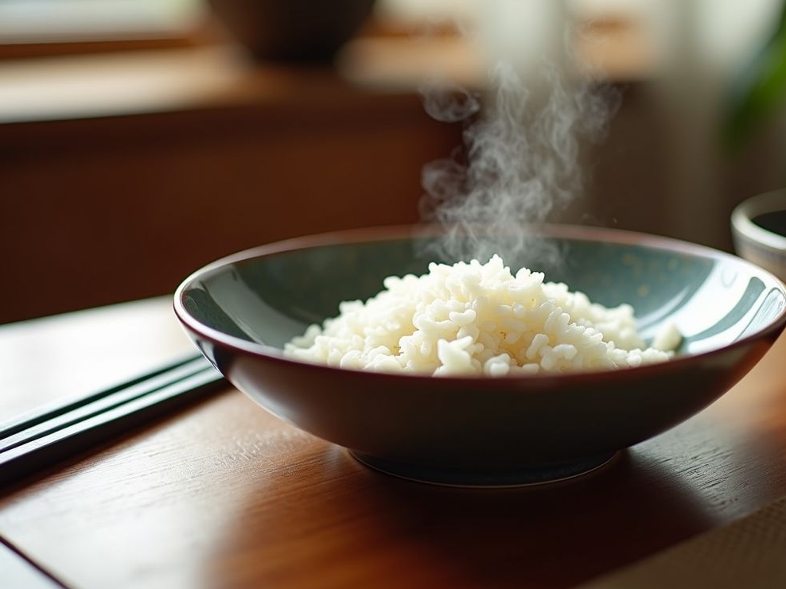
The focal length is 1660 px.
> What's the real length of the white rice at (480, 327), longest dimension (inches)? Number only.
4.7
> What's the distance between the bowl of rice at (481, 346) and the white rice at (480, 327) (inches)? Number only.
0.4
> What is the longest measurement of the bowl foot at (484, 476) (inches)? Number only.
3.1
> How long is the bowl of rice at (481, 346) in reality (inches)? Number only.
6.9
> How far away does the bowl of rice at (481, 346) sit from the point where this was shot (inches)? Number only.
19.3
